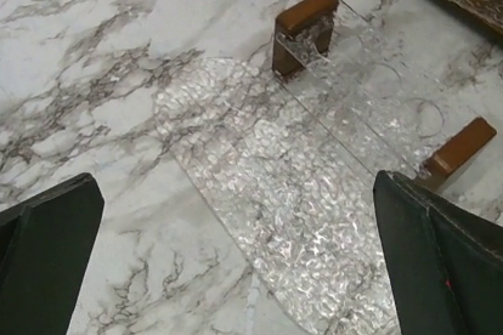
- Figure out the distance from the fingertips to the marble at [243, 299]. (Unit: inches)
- The separation between the fingertips and the marble at [243, 299] measures 9.3in.
